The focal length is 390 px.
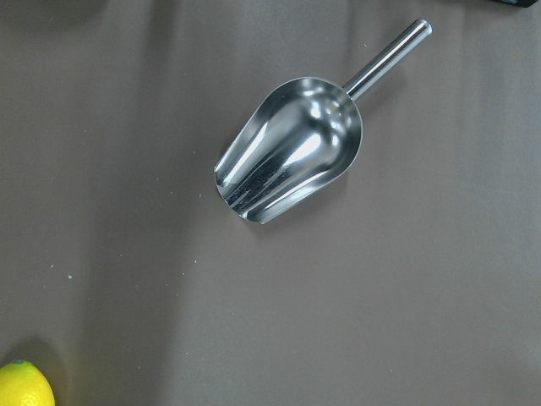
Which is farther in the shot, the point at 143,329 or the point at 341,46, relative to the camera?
the point at 341,46

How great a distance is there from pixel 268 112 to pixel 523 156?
26.7cm

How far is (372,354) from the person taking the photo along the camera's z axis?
1.248 ft

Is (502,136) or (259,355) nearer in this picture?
(259,355)

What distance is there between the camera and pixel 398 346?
38.2 cm

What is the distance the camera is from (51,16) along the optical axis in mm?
378

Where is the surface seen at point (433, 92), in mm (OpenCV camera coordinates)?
(164, -111, 396)

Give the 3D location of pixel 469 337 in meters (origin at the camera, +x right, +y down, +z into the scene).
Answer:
(0.196, 0.135, 0.387)

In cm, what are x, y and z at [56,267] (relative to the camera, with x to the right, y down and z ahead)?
(-20.2, 6.2, 36.7)

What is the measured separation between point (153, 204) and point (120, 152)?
59mm

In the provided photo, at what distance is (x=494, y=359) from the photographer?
38.7cm

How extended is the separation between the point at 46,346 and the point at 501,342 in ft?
1.445

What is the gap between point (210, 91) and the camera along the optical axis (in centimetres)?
38.3

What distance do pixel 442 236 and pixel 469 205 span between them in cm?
4.2

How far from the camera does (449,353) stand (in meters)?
0.385

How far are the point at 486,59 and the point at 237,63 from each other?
255 millimetres

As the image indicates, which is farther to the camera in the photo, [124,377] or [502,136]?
[502,136]

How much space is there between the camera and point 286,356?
1.232 feet

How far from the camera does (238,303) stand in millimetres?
375

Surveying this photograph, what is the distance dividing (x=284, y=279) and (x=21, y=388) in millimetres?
240

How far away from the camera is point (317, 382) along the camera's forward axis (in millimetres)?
376
